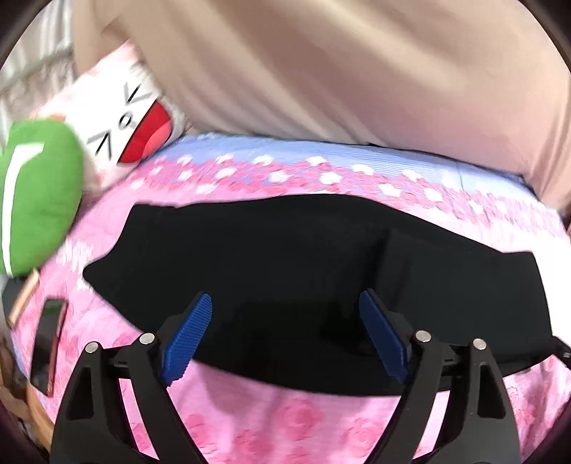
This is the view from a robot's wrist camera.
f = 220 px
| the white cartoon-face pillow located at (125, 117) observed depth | 0.332 metres |
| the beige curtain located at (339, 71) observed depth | 0.261 metres |
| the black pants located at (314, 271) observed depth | 0.203 metres |
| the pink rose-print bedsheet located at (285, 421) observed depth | 0.123 metres |
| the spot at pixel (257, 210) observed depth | 0.253 metres |
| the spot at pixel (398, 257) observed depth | 0.205 metres |
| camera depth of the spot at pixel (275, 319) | 0.175 metres |
